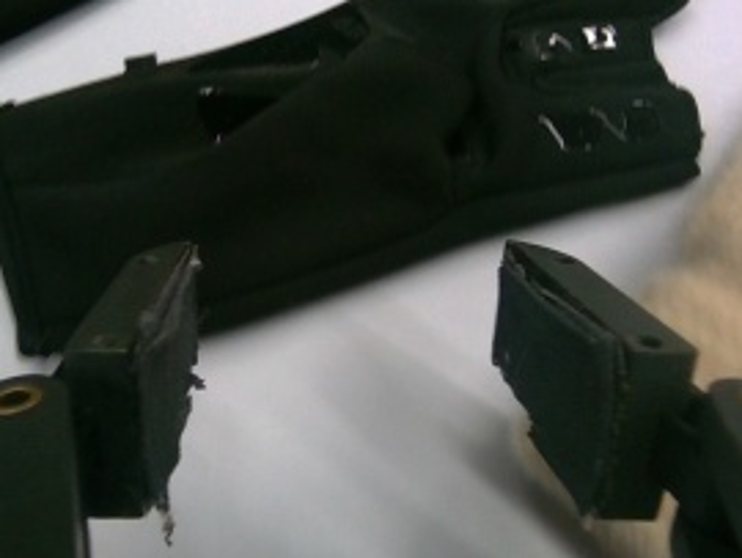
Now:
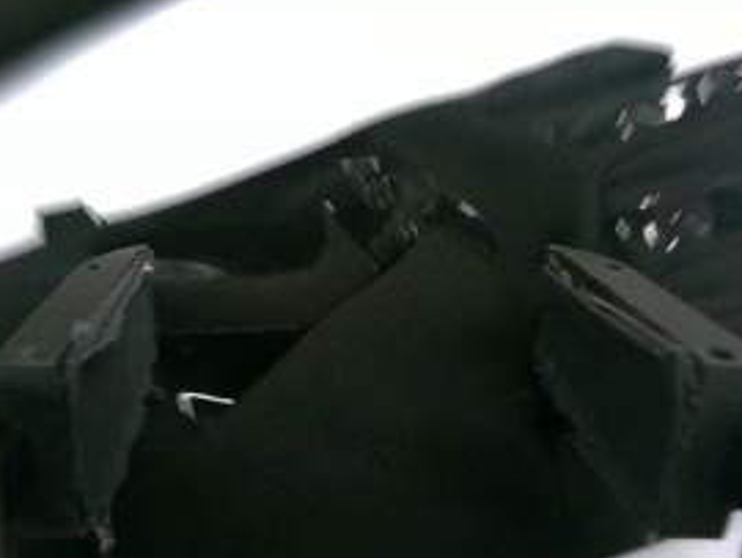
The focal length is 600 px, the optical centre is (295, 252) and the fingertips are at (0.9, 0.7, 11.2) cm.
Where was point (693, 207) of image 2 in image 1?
[570, 37]
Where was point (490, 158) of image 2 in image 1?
[430, 6]
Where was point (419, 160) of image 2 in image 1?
[384, 17]
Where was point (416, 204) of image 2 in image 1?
[379, 37]
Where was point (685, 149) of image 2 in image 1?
[570, 5]
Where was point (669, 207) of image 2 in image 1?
[550, 35]
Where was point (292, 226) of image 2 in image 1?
[296, 50]
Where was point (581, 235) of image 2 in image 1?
[491, 50]
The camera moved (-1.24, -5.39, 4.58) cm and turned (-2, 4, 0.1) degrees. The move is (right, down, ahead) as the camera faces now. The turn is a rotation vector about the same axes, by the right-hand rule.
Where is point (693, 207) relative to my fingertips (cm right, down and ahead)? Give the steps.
In image 1: (570, 37)
Lens distortion: small
Without the rotation = (570, 37) rotated by (2, -4, -0.1) degrees = (524, 19)
Parallax in y = 19 - 207 = -188 px
Pixels from centre = 19 - 252 = -233 px
Depth = (focal length × move down - pixels from centre × move ahead) / parallax = (600 × (-5.39) - (-233) × 4.58) / (-188) = (-3234 - (-1067.14)) / (-188) = -2166.86 / (-188) = 11.5 cm
Right of the camera = (x - centre x) × depth / focal length = (693 - 295) × 11.5 / 600 = 7.6 cm
Down from the camera = (y - centre y) × depth / focal length = (207 - 252) × 11.5 / 600 = -0.9 cm
Offset = (right, down, depth) - fingertips = (7.6, -0.9, 11.5) - (0.9, 0.7, 11.2) = (6.7, -1.6, 0.3) cm
Would the fingertips close on that exact spot? no
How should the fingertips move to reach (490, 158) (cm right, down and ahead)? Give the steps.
In image 1: (430, 6)
Lens distortion: small
Without the rotation = (430, 6) rotated by (2, -4, -0.1) degrees = (388, -16)
Parallax in y = -16 - 158 = -174 px
Pixels from centre = -16 - 252 = -268 px
Depth = (focal length × move down - pixels from centre × move ahead) / parallax = (600 × (-5.39) - (-268) × 4.58) / (-174) = (-3234 - (-1227.44)) / (-174) = -2006.56 / (-174) = 11.5 cm
Right of the camera = (x - centre x) × depth / focal length = (490 - 295) × 11.5 / 600 = 3.7 cm
Down from the camera = (y - centre y) × depth / focal length = (158 - 252) × 11.5 / 600 = -1.8 cm
Offset = (right, down, depth) - fingertips = (3.7, -1.8, 11.5) - (0.9, 0.7, 11.2) = (2.8, -2.5, 0.3) cm
Would the fingertips close on that exact spot? no
